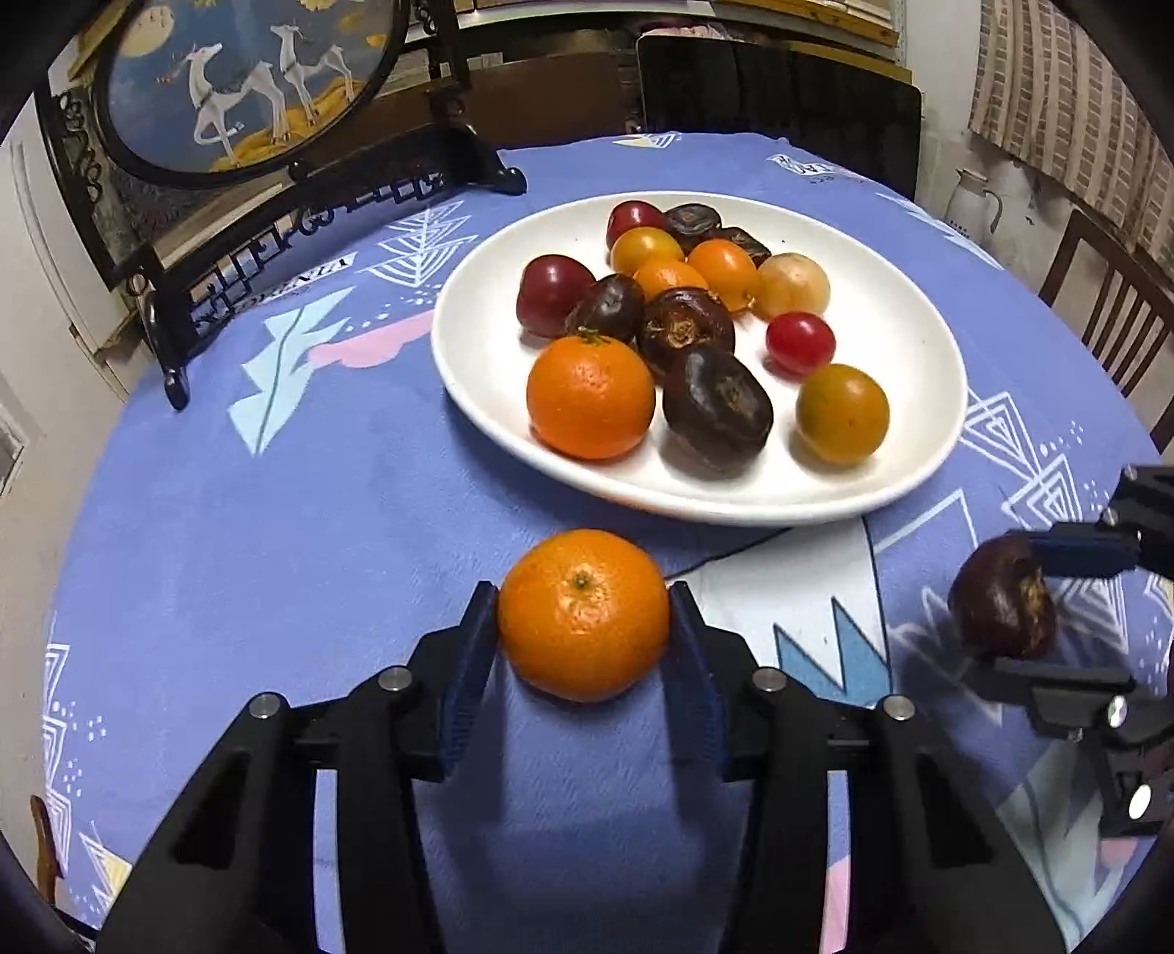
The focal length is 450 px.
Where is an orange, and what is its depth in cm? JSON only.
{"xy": [585, 601], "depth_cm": 10.2}
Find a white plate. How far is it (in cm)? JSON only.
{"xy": [890, 332], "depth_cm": 19.1}
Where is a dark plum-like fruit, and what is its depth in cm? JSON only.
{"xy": [682, 316], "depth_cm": 16.7}
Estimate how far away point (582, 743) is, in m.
0.12
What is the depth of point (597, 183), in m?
0.37
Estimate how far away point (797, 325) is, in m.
0.17
